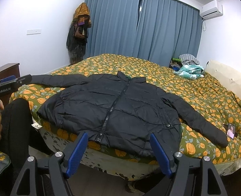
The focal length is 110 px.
[request] How far apart, point to point, are the black quilted jacket at pixel (x=117, y=105) and the bed at pixel (x=206, y=96)?
1) 102 centimetres 2) 170 centimetres
[reply] 1
[request] What is the true 3D distance from the spot at pixel (x=136, y=122) to the spot at pixel (x=202, y=58)?
1) 858 centimetres 2) 149 centimetres 3) 267 centimetres 4) 478 centimetres
[reply] 3
[request] Check which of the black quilted jacket at pixel (x=117, y=105) and the bed at pixel (x=206, y=96) is farther from the camera.
1) the black quilted jacket 2) the bed
[reply] 2
[request] What's farther from the viewpoint: the spot at pixel (x=184, y=94) or the spot at pixel (x=97, y=29)?
1) the spot at pixel (x=184, y=94) 2) the spot at pixel (x=97, y=29)
[reply] 2
[request] Is the distance from the camera to the spot at pixel (x=117, y=189) greater than the distance to the spot at pixel (x=127, y=47)?
1) No 2) Yes
[reply] 1
